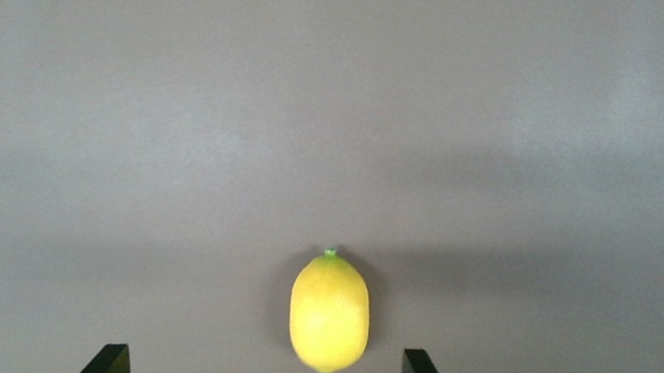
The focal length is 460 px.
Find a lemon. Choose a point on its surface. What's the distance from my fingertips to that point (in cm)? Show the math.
Where the fingertips would meet: pixel (266, 371), depth ≈ 16.4 cm
Lemon: pixel (330, 296), depth ≈ 33.3 cm
Ahead = object depth - fingertip depth = 33.3 - 16.4 = 16.9 cm
Right of the fingertips ≈ 3.5 cm
Down from the fingertips ≈ 0.9 cm
Distance = √(ahead² + right² + down²) = √(16.9² + 3.5² + 0.9²) = 17.3 cm
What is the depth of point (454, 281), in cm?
37.6
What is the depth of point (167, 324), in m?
0.405
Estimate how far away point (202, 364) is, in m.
0.405
